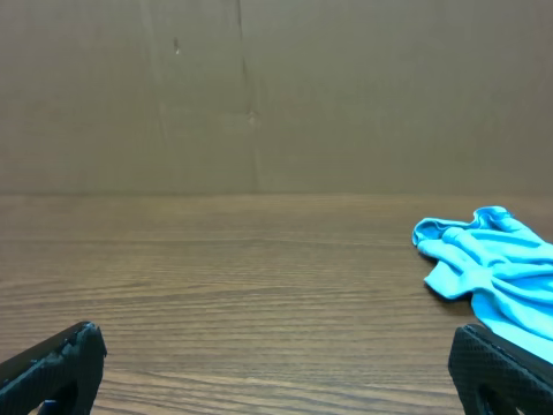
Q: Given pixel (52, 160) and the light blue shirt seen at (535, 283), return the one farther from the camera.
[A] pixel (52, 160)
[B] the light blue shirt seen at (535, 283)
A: A
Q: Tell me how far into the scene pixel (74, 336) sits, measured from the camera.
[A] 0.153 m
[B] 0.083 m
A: B
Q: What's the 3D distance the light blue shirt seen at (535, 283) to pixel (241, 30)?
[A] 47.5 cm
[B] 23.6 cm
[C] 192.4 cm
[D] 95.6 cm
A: A
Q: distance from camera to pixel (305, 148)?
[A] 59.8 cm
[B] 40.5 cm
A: A
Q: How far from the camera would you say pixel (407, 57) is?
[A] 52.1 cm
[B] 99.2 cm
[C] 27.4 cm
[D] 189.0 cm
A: A
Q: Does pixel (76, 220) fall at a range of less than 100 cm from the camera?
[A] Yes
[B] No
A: A
